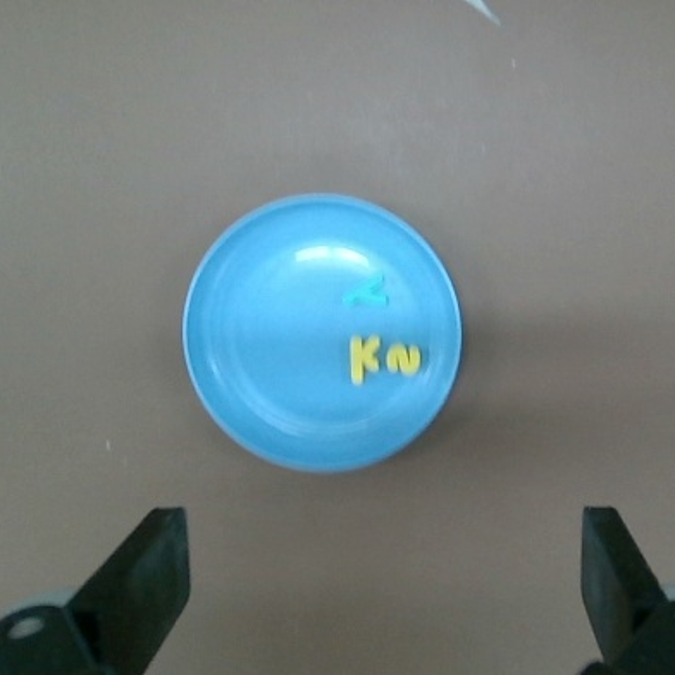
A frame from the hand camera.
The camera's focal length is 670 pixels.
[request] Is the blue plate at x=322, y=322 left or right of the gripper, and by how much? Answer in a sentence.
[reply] The left-right offset of the blue plate at x=322, y=322 with respect to the end effector is 68 mm to the left.
